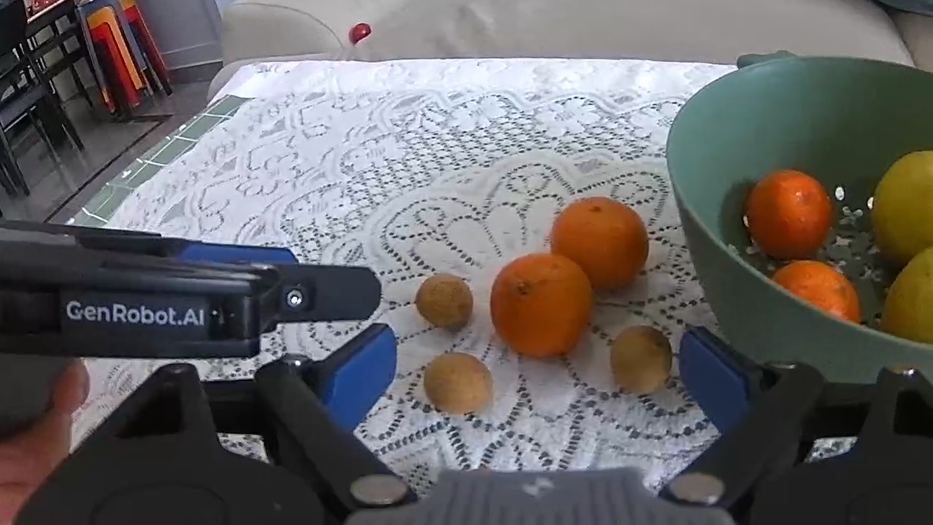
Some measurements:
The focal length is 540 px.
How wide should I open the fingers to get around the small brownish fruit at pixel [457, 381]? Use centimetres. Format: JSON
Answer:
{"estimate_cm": 2.8}
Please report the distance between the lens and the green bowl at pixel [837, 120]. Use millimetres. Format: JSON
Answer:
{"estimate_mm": 260}
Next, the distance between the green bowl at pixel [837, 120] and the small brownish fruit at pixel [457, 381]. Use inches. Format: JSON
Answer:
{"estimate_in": 9.2}
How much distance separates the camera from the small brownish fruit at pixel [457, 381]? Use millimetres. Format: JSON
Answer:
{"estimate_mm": 206}
